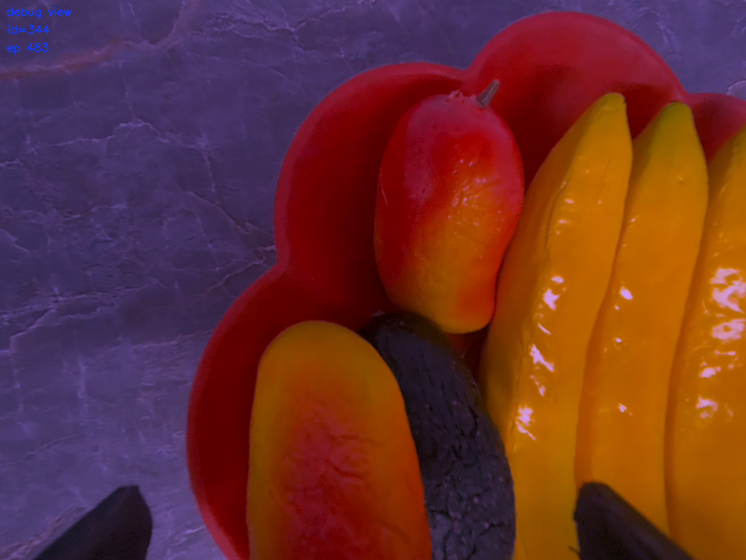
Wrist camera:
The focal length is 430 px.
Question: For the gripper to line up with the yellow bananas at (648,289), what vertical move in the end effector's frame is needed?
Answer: up: 0.016 metres

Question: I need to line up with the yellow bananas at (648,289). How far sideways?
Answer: right: 0.104 metres

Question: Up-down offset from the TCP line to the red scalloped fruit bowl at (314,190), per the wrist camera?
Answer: up: 0.047 metres

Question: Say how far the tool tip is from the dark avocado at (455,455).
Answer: approximately 0.049 metres

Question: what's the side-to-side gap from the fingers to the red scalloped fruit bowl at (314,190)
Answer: left: 0.009 metres

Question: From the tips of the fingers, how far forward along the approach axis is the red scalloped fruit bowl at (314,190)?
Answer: approximately 0.071 metres

